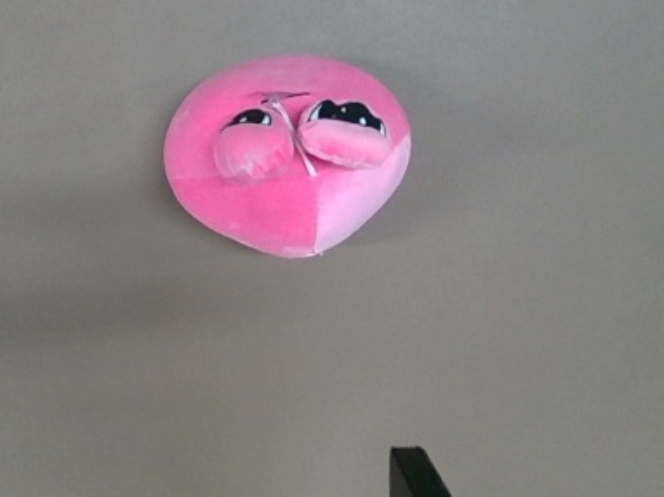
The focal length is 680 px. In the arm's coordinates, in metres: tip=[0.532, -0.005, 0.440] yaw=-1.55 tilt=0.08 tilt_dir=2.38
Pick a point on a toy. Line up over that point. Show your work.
Toy: at (289, 146)
Going straight down, the gripper lands at: (244, 219)
Gap right in the picture ≈ 0.030 m
Gap up in the picture ≈ 0.055 m
Picture right, in the arm's axes = (cos(yaw), sin(yaw)) = (cos(-1.55), sin(-1.55)) = (0.021, -1.000)
Picture up, in the arm's axes = (-sin(yaw), cos(yaw)) = (1.000, 0.021)
Move = gap right × picture right + gap up × picture up = 0.030 × (0.021, -1.000) + 0.055 × (1.000, 0.021) = (0.056, -0.029) m
Target = tip + move = (0.532, -0.005) + (0.056, -0.029) = (0.588, -0.034) m
Length of the move = √(0.056² + (-0.029)²) = 0.063 m
Lined up to begin with (within 0.02 m)? 0.063 ≥ 0.02, so no
